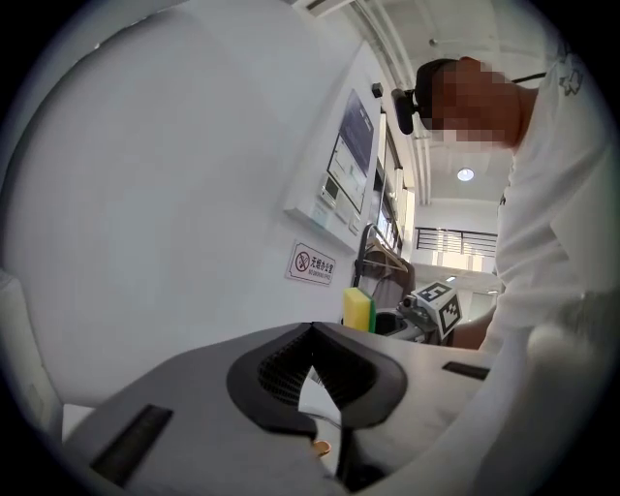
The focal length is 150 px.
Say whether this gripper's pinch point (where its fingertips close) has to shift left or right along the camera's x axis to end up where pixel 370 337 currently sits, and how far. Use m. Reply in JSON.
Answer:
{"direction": "right", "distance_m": 0.030}

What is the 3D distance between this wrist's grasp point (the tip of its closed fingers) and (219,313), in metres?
0.290

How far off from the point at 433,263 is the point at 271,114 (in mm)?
4910

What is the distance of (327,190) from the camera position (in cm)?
44.1

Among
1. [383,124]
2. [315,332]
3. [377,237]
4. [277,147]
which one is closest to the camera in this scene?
[315,332]

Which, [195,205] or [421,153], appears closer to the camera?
[195,205]

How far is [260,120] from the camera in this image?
11.42 inches

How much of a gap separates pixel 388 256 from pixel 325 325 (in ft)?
2.532

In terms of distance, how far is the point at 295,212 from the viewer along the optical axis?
39.4 centimetres

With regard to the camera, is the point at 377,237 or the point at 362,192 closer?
the point at 362,192

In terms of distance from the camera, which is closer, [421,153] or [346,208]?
[346,208]

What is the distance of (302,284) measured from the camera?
48.2 cm

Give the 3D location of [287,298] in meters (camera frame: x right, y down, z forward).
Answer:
(-0.069, 0.157, 0.437)

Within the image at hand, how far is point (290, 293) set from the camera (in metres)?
0.444

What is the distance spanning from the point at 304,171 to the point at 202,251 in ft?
1.083

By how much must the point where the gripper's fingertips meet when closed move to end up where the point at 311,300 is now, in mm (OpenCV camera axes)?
(-1, 141, 413)

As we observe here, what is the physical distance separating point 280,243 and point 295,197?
13.4cm

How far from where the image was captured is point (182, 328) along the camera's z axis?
221 mm

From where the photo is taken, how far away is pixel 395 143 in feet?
8.980

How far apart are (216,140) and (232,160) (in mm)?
53

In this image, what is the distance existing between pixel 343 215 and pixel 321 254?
17.1 cm

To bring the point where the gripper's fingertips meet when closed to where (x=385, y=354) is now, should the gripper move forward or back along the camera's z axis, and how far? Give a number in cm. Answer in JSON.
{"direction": "back", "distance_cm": 5.1}

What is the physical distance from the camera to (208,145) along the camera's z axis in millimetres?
223

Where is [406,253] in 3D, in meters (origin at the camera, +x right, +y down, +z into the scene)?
(2.532, 0.128, 3.416)

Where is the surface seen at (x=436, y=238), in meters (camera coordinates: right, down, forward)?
(3.848, -0.293, 3.616)

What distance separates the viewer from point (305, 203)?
0.392 m

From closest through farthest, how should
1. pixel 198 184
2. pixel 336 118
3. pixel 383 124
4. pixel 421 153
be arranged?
pixel 198 184, pixel 336 118, pixel 383 124, pixel 421 153
